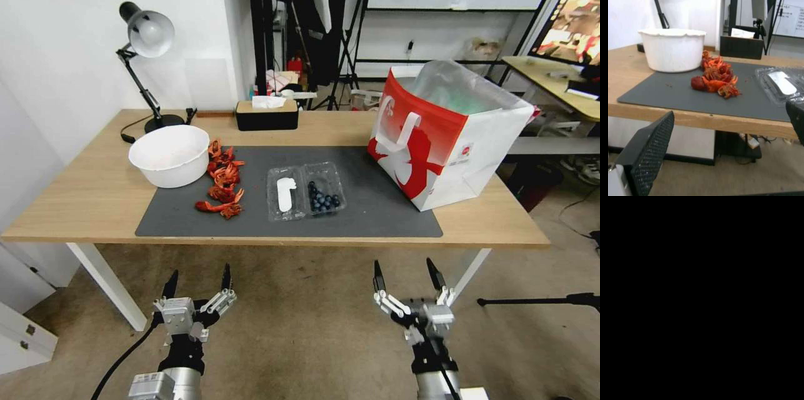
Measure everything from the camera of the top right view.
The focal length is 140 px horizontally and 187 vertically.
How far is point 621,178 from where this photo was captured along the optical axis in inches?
2.65

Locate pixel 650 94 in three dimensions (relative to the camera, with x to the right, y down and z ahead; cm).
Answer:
(-12.6, -0.5, 31.4)

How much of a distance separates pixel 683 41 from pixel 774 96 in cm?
27.8

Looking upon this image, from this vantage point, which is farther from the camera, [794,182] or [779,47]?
[779,47]

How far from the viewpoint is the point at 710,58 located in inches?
20.34

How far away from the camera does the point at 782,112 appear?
0.270 metres

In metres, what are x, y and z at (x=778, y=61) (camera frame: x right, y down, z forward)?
(0.389, -0.147, 0.690)

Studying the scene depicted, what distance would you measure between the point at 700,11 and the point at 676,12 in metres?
0.148

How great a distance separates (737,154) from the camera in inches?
45.86

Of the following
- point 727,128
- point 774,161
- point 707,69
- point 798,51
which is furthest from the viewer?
point 798,51

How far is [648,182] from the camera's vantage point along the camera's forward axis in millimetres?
83

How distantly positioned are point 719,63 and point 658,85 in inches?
8.22

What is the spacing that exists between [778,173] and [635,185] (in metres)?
1.306

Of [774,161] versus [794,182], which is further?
[774,161]

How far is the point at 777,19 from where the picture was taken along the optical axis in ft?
7.337

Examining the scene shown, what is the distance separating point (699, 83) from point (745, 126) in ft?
0.460

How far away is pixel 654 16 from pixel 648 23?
2.00 inches

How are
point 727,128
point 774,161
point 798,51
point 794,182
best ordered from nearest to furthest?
point 727,128 < point 794,182 < point 774,161 < point 798,51

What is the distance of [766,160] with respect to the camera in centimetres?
120.9

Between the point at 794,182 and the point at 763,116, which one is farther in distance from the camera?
the point at 794,182

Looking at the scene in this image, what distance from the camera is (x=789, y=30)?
226.0 centimetres

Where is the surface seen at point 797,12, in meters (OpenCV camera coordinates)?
(1.566, -1.102, 2.157)

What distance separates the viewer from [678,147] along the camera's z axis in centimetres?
116.7
